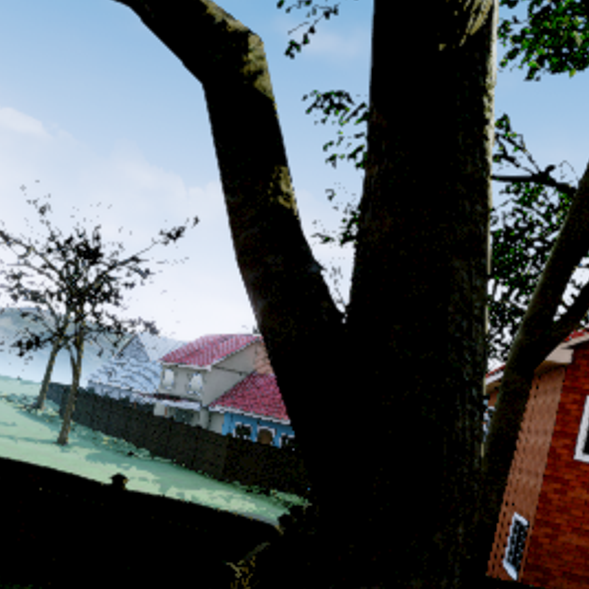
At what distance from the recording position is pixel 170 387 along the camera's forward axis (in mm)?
58445

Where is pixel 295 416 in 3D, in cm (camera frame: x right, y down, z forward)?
(-1, 35, 194)

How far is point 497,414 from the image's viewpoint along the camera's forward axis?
14.3m

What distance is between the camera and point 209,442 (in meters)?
37.0

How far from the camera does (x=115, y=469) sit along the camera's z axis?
31605mm

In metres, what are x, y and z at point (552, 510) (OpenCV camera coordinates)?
(5.54, 4.91, 16.16)

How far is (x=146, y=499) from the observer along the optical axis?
40.3 ft

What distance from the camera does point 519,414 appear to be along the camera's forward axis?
14245 millimetres

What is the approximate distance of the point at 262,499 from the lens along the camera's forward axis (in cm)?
3166

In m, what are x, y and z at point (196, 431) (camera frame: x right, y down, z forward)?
(-5.58, 7.83, 38.24)

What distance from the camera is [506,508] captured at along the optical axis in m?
19.9

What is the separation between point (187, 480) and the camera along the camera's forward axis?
33072 mm
